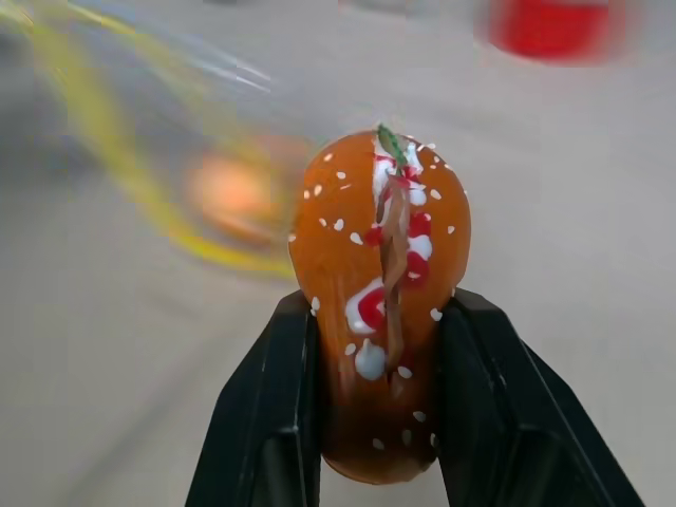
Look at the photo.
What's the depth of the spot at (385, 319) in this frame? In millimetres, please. 68
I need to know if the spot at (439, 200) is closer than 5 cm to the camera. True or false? false
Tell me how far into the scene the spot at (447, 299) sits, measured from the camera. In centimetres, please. 7.5
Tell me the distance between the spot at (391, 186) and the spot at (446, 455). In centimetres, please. 4.8
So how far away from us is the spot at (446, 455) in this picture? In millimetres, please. 70
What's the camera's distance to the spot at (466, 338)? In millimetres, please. 66
